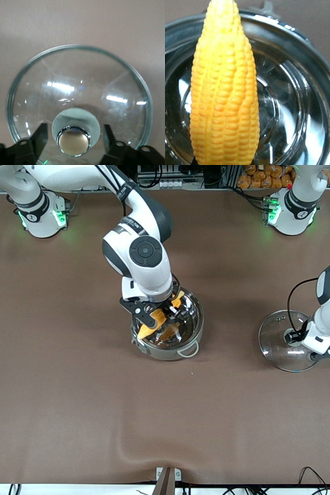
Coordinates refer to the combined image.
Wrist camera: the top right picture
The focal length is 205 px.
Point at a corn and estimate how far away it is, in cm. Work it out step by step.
Location: (224, 109)
Edges: (191, 100), (257, 100)
Size in pixels = 257 - 191 = 66 px
Actual size ≈ 4.5 cm
Distance from the camera = focal length · actual size / size in pixels = 205 · 4.5 / 66 = 14.0 cm
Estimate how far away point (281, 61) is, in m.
0.21
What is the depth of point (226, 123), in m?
0.13
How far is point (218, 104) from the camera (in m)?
0.13
